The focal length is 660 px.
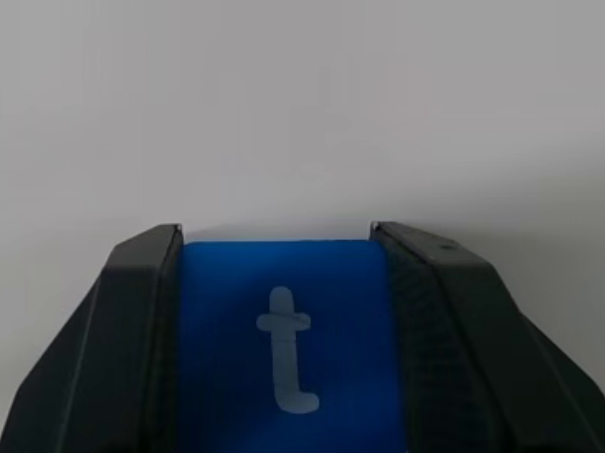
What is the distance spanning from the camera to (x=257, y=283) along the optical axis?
0.093 m

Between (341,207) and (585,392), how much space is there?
55 millimetres

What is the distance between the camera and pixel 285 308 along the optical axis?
9.3cm

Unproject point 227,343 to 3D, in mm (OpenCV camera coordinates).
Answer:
(-11, 16, 91)

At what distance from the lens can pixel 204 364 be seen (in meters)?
0.089

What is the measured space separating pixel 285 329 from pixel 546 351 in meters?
0.034

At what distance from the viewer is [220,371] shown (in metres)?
0.089

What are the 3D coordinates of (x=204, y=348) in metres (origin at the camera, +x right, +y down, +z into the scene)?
(-0.014, 0.017, 0.090)

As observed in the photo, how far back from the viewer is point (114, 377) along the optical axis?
0.206 feet

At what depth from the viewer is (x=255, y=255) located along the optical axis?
9.4cm

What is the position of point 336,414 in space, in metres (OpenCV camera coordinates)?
(0.004, 0.025, 0.090)

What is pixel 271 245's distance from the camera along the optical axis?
0.310ft

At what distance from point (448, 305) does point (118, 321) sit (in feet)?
0.117

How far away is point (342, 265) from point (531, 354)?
1.21 inches

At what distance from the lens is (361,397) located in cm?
9.1

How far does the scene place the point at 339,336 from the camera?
9.2 centimetres

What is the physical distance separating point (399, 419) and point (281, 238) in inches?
1.51
